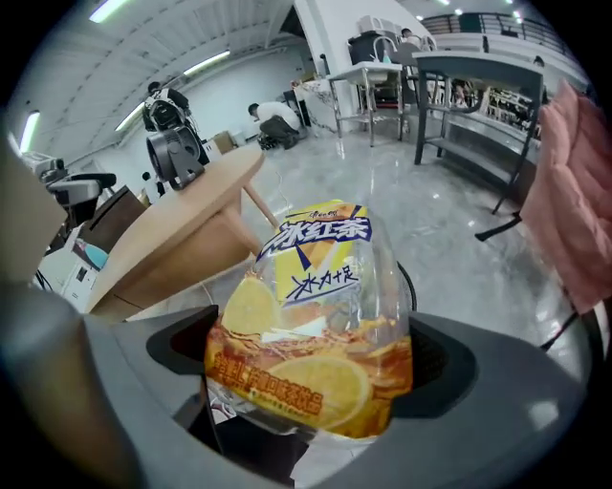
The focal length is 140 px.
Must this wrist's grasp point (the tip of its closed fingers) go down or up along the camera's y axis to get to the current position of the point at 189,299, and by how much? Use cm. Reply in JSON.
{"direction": "down", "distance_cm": 28.1}

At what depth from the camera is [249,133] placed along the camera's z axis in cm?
410.9

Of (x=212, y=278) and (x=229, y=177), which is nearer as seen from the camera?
(x=229, y=177)

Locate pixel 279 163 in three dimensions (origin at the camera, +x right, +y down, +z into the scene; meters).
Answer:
(-0.260, -0.875, 1.527)

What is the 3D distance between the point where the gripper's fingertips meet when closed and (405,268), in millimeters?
544

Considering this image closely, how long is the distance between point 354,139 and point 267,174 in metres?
1.13

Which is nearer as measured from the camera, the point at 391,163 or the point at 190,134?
the point at 391,163

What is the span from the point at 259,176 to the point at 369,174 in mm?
1094

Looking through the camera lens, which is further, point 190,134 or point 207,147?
point 207,147

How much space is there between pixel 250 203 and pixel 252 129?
4.74m

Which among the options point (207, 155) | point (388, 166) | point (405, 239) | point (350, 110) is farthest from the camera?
point (207, 155)

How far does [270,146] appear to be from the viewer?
7.315ft

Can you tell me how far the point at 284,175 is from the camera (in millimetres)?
1268

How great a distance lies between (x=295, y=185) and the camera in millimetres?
1080

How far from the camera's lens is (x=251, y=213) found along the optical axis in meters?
1.01

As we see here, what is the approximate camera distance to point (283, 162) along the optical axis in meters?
1.52

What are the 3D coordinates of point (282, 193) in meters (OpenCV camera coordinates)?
(-0.150, -0.354, 1.055)

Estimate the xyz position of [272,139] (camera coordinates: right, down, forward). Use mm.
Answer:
(-546, -1808, 2265)

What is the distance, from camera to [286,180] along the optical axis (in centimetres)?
118.3

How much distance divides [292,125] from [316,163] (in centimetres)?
112.9

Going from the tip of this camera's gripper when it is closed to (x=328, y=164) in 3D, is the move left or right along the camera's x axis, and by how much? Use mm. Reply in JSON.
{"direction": "right", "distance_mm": 237}

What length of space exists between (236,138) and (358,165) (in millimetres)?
4638

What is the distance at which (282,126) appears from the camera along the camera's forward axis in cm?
177.0

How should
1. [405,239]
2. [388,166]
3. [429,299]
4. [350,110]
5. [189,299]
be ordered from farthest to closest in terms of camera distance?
1. [350,110]
2. [388,166]
3. [189,299]
4. [405,239]
5. [429,299]

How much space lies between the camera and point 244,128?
393.6cm

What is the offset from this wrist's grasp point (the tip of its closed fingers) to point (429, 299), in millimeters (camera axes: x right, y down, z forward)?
(443, 150, 272)

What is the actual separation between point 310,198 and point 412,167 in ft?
2.68
